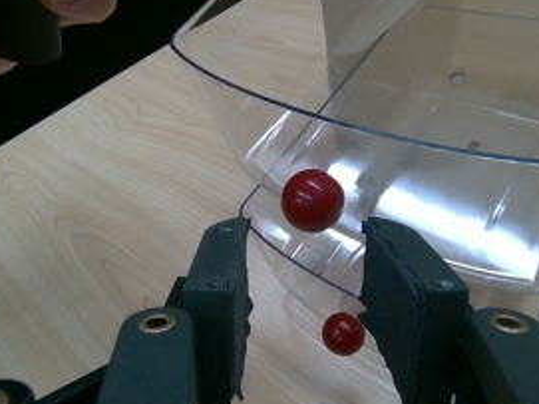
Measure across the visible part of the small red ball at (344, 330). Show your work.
Physical span ≈ 1.6 cm
Edges: (344, 313), (344, 355)
Span in pixels = 355 - 313 = 42 px
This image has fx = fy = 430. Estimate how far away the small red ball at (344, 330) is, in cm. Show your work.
Distance from the camera = focal length * physical span / span in pixels = 430 * 1.6 / 42 = 16.4 cm
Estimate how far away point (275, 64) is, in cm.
41.1
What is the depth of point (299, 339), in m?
0.222
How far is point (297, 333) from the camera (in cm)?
22.4
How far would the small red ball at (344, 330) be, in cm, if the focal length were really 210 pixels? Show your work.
Distance from the camera = focal length * physical span / span in pixels = 210 * 1.6 / 42 = 8.0 cm
